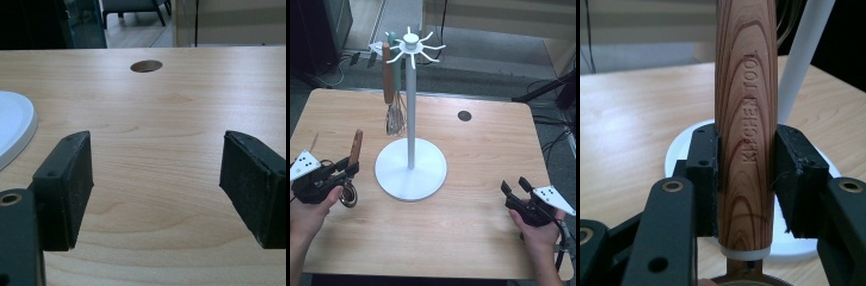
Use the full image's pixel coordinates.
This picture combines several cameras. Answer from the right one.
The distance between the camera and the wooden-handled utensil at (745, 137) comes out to 9.8 cm.
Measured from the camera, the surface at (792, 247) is 22.7 cm away.
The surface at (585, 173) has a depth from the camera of 26.1 cm.
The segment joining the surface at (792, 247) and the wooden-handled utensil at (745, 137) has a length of 16.8 cm.
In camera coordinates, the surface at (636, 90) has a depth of 41.1 cm.
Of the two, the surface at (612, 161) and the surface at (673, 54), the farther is the surface at (673, 54).
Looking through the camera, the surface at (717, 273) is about 20.7 cm away.
